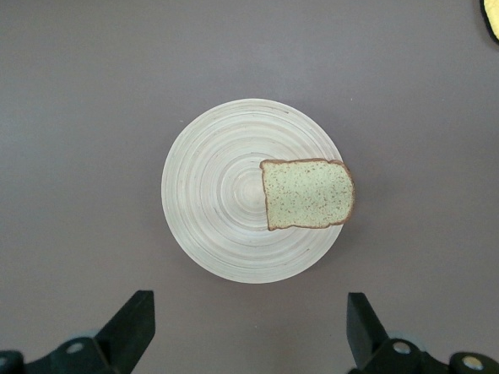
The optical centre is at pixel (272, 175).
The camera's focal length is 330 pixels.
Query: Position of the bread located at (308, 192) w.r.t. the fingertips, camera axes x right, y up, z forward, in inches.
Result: (2.6, 1.4, 13.5)
